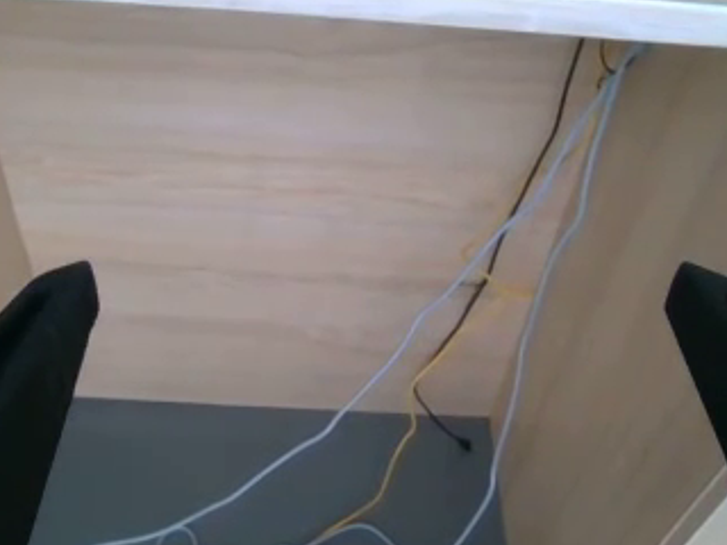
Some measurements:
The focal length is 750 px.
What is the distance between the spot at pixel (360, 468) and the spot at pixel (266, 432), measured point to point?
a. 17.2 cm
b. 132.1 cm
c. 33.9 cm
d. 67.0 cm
a
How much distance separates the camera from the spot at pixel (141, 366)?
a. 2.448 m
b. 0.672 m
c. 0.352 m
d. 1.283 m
d
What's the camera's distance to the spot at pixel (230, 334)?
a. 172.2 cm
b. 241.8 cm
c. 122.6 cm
c
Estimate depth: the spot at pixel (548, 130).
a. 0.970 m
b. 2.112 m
a
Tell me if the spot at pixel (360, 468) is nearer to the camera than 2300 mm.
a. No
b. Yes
b
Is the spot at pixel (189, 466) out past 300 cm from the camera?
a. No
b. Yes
a
